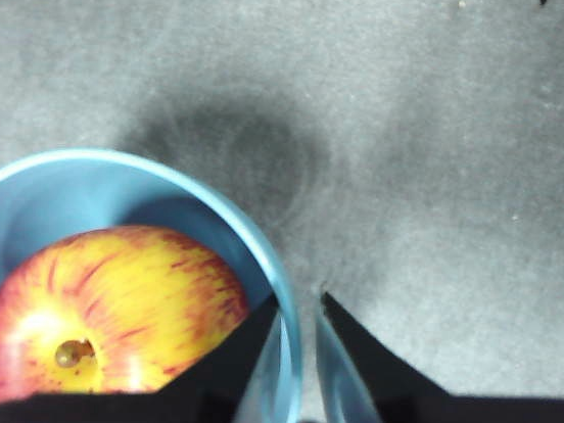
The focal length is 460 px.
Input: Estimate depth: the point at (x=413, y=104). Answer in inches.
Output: About 6.3 in.
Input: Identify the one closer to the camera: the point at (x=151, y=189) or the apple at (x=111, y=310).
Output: That's the apple at (x=111, y=310).
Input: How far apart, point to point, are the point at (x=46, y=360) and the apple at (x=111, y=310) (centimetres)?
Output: approx 2.7 cm
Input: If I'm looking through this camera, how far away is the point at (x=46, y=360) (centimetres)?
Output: Its depth is about 13.3 cm.
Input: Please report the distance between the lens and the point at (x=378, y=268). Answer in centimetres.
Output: It's about 16.9 cm away.
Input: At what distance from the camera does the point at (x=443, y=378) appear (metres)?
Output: The camera is 0.168 m from the point at (x=443, y=378).
